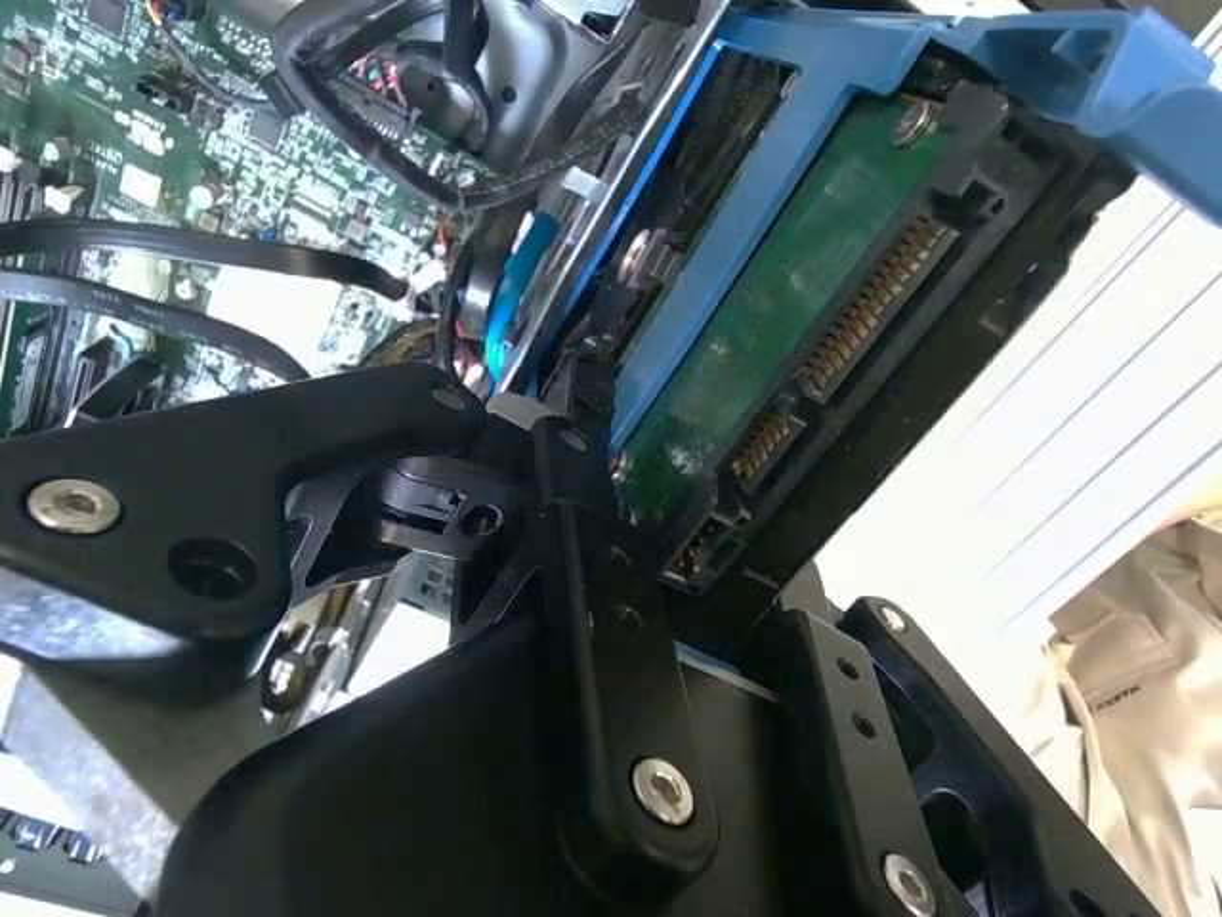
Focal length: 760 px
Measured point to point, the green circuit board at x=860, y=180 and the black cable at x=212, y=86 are 10 in apart.
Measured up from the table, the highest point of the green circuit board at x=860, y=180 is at 9 in.
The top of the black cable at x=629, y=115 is 6 in above the table.
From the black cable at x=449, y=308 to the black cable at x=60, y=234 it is 4 in.
